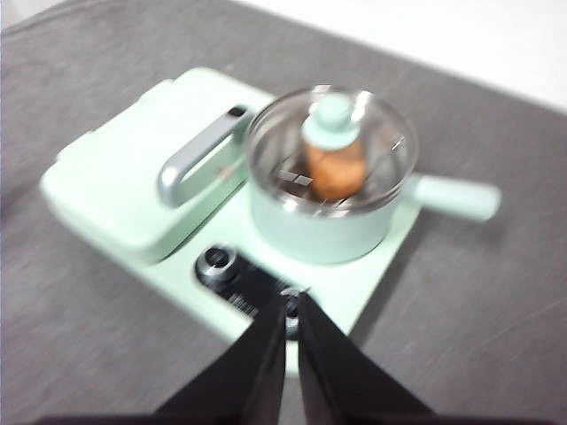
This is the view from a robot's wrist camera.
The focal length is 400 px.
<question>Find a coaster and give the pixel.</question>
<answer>I can't tell, because I don't see any coaster.</answer>
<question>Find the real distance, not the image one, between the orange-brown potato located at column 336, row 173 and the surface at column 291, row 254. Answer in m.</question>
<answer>Approximately 0.090 m.</answer>
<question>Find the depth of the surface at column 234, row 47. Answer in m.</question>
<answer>About 0.739 m.</answer>
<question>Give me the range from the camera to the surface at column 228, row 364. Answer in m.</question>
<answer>About 0.081 m from the camera.</answer>
